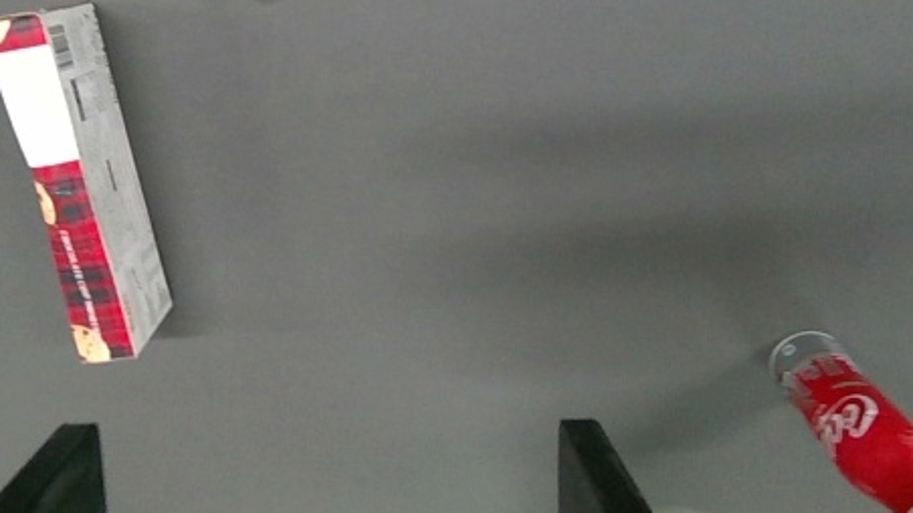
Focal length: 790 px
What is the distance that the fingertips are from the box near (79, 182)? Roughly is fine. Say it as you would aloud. Three hundred eighty-six millimetres.
